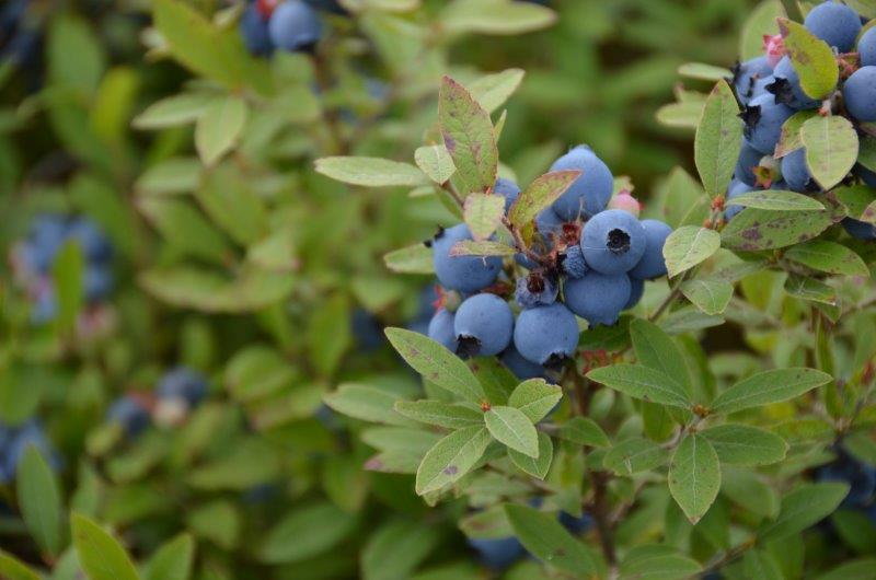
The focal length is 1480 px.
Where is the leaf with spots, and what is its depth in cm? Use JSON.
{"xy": [468, 137], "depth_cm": 20.5}
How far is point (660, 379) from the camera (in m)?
0.211
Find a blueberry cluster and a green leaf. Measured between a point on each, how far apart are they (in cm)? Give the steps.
Blueberry cluster: pixel (551, 275), depth ≈ 20.5 cm
Green leaf: pixel (769, 389), depth ≈ 21.1 cm
Difference across the image ≈ 3.5 cm
Depth difference = 21.1 - 20.5 = 0.6 cm
Total distance = √(difference across the image² + depth difference²) = √(3.5² + 0.6²) = 3.6 cm
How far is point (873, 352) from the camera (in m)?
0.231
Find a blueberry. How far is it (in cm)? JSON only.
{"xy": [584, 185], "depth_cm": 20.7}
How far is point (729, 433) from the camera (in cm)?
21.5
